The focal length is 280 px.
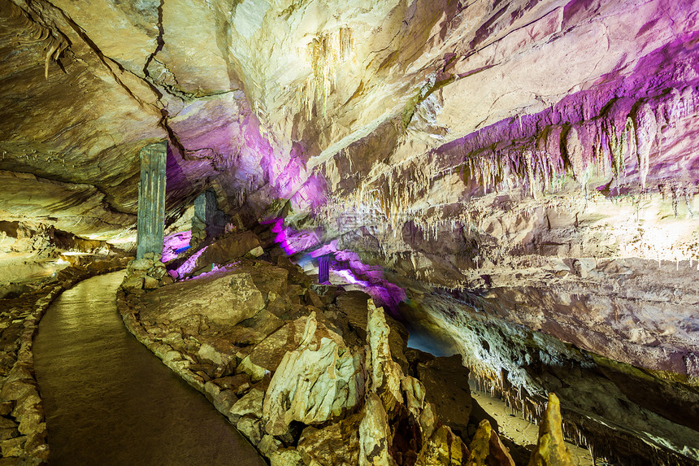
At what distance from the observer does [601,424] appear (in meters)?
7.82

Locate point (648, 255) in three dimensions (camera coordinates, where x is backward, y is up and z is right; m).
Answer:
(-5.20, -0.42, 5.51)

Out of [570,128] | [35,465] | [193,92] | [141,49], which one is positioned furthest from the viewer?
[193,92]

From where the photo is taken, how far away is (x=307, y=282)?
476 inches

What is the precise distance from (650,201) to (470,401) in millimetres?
6801

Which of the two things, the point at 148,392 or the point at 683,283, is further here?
the point at 683,283

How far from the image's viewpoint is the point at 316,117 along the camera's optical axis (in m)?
6.59

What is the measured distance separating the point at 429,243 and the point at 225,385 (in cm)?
665

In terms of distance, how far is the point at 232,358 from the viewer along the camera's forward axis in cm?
453

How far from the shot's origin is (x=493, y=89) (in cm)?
463

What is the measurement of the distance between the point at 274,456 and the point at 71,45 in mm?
7587

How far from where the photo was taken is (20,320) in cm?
580

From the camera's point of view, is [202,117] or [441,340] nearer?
[202,117]

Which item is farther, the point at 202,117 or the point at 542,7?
the point at 202,117

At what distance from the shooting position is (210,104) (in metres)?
8.01

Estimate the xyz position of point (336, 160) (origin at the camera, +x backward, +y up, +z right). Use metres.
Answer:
(-8.01, 2.05, -0.38)

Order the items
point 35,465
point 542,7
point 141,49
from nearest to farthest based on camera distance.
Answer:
point 35,465 < point 542,7 < point 141,49

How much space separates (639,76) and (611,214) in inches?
91.6

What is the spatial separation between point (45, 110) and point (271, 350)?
7.64 m

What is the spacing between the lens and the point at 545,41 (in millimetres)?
3896

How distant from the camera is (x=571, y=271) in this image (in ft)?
20.5

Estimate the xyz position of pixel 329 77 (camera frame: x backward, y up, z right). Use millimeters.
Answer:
(-5406, 2974, -381)

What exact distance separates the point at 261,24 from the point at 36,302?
8938 millimetres
